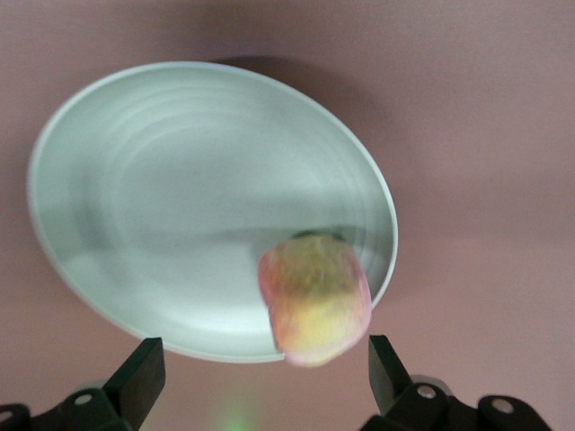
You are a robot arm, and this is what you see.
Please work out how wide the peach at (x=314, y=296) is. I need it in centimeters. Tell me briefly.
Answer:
To grasp the peach at (x=314, y=296), the gripper must open about 6.0 cm.
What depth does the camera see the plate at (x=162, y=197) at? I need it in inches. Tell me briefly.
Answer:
The distance between the lens and the plate at (x=162, y=197) is 8.9 in.
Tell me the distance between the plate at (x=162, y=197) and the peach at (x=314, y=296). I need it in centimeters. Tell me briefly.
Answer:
As the crow flies, the plate at (x=162, y=197) to the peach at (x=314, y=296) is 11.7 cm.
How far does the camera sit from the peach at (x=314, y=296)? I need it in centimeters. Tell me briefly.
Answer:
In this image, the depth of the peach at (x=314, y=296) is roughly 18.9 cm.
